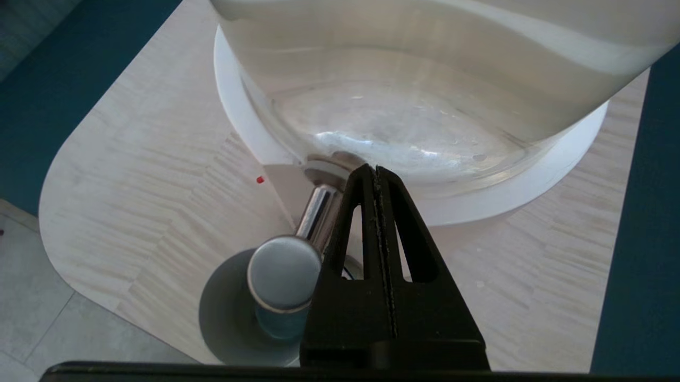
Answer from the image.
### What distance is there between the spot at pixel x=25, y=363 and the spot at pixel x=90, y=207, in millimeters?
1138 mm

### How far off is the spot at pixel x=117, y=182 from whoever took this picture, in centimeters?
42.1 cm

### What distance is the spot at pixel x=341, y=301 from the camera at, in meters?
0.077 m

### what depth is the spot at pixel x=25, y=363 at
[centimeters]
111.7 cm

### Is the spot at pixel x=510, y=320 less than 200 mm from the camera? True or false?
False

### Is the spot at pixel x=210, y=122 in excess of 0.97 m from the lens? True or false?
False

